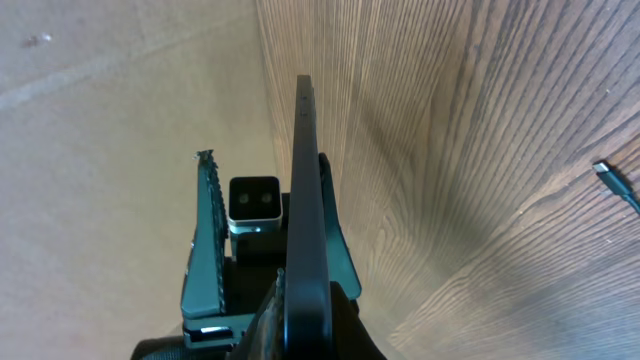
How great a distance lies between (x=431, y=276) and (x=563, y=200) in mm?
261

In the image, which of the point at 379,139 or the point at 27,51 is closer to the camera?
the point at 27,51

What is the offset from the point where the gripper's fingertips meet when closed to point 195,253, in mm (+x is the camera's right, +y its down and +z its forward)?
(-59, 2, 64)

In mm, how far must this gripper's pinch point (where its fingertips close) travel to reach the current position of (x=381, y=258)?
509

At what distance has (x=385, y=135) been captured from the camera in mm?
383

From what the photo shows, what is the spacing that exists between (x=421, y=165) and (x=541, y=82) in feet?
0.507

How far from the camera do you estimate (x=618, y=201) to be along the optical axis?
24.1 centimetres

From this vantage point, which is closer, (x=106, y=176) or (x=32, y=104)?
(x=32, y=104)

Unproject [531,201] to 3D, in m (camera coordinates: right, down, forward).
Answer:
(0.195, 0.021, 0.294)

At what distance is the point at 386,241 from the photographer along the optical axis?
532mm

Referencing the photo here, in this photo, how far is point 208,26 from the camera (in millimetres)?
380

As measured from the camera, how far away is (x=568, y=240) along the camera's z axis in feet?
0.952

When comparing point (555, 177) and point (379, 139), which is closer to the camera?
point (555, 177)

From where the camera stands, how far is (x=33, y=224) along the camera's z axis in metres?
0.368

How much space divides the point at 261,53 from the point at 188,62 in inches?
4.43

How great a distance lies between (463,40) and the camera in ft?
0.832

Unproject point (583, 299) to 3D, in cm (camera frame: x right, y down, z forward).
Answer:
(26.3, 11.9, 31.7)

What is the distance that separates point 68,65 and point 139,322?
21.08 inches

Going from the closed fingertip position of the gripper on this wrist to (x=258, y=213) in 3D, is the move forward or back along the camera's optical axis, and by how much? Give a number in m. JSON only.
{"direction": "forward", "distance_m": 0.142}

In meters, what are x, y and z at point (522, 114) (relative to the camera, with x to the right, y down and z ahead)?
(0.162, -0.051, 0.254)

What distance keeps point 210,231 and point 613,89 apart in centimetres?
25.9

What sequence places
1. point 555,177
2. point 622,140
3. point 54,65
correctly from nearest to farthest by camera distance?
point 622,140
point 555,177
point 54,65

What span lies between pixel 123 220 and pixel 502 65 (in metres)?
0.491

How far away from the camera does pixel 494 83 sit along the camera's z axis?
10.08 inches

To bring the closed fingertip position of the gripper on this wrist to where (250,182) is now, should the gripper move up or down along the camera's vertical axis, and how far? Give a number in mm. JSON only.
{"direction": "up", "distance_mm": 32}

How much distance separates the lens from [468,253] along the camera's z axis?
1.315 feet

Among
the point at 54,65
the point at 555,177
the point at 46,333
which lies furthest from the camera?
the point at 46,333
